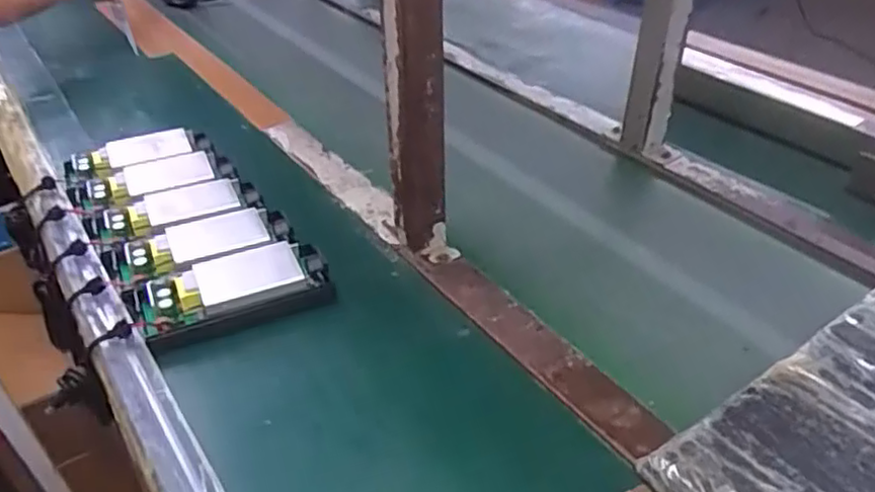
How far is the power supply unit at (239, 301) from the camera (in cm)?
61.4
